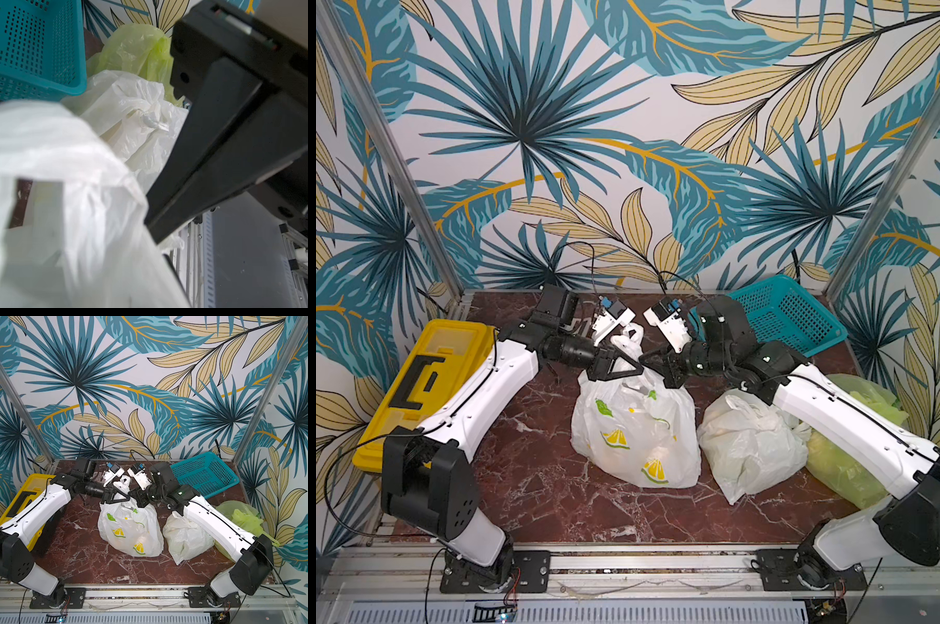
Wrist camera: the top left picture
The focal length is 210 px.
Question: Give the distance from the end effector fingertips to the knot at (148, 120). Measure in centimetres. Tell me briefly.
Answer: From the fingertips, the distance to the knot at (148, 120) comes to 26.3 centimeters.

